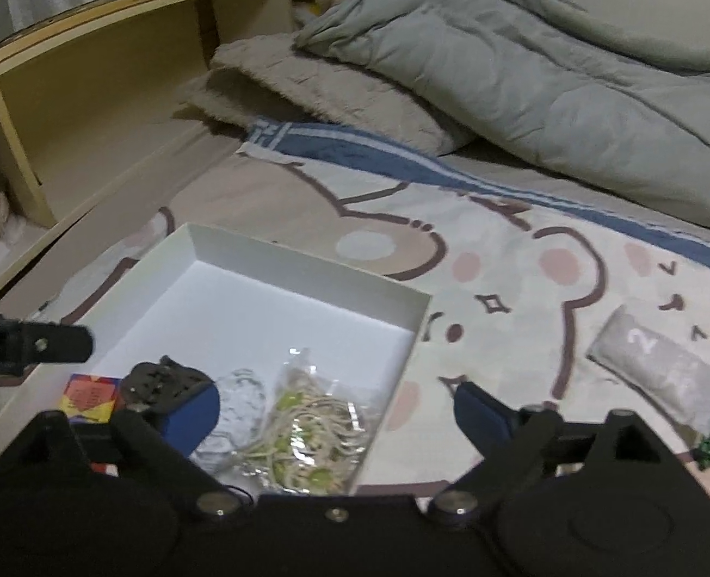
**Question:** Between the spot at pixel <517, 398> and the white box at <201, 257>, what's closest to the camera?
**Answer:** The spot at pixel <517, 398>

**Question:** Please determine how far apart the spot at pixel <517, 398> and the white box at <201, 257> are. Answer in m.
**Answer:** 0.35 m

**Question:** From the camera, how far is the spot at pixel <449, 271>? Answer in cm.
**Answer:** 41 cm

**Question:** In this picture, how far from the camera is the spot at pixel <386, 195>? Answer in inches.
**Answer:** 20 in

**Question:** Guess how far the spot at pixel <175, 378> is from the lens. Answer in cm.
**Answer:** 27 cm

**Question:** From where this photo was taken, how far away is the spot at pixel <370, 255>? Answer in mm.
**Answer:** 442 mm

